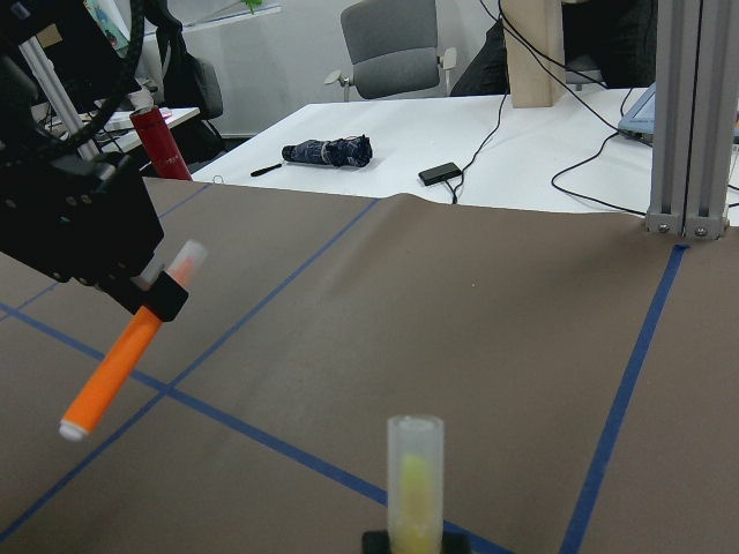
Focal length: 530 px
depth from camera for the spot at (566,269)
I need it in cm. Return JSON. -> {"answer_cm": 54}
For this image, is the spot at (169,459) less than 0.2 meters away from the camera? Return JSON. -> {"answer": false}
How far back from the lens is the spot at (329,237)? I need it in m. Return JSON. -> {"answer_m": 0.73}
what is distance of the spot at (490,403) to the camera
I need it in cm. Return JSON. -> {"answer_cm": 43}
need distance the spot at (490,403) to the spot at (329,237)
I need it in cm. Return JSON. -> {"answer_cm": 37}
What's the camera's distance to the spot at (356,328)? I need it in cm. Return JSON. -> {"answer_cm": 55}
